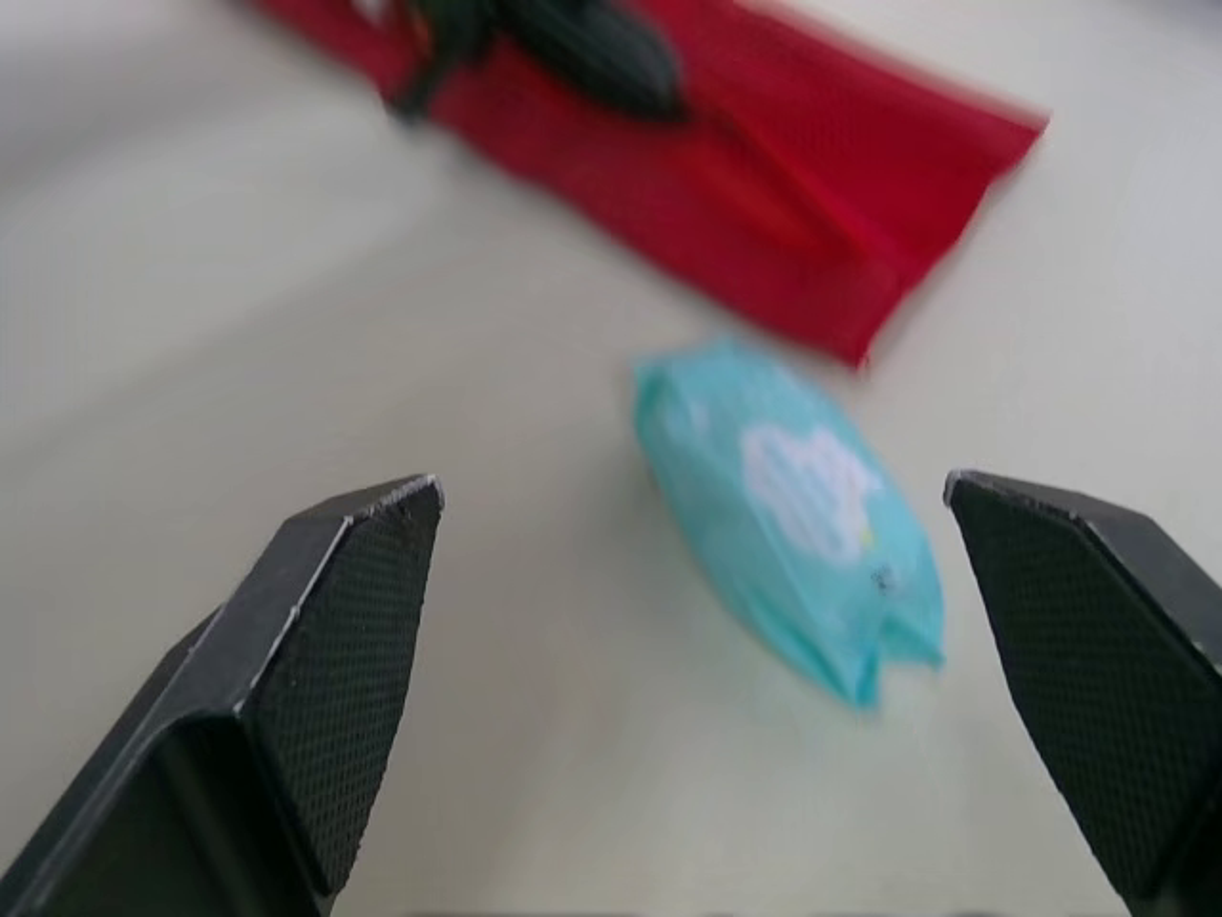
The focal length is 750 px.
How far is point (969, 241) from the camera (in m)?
0.29
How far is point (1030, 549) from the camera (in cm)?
8.3
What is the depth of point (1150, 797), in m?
0.06
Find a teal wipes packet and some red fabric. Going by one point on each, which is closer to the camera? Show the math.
Teal wipes packet: at (808, 543), depth ≈ 16.9 cm
Red fabric: at (825, 172), depth ≈ 29.6 cm
Comparison: 16.9 < 29.6
Closer: teal wipes packet
